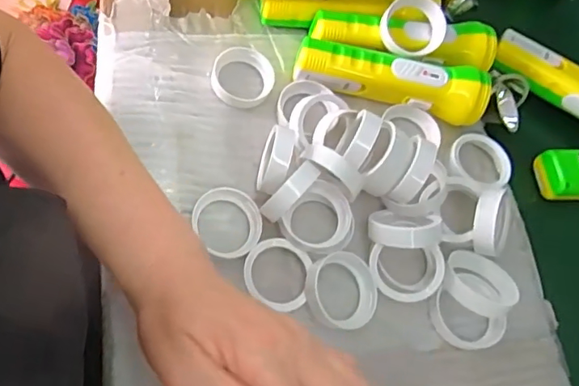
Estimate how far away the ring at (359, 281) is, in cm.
37.3
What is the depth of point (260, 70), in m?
0.446
